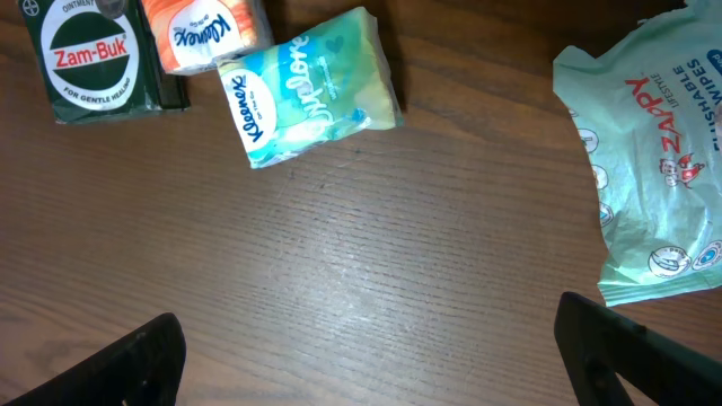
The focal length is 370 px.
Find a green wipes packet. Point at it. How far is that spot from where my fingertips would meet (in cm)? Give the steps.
Where the fingertips would meet: pixel (356, 335), depth ≈ 9.5 cm
Green wipes packet: pixel (309, 90), depth ≈ 15.4 cm
Ahead = object depth − fingertip depth = 15.4 − 9.5 = 5.9 cm
Right of the fingertips ≈ -2.0 cm
Down from the fingertips ≈ -8.1 cm
Straight-line distance = √(ahead² + right² + down²) = √(5.9² + (-2.0)² + (-8.1)²) = 10.2 cm
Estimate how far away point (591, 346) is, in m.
0.080
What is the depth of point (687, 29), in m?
0.131
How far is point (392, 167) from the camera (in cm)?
19.0
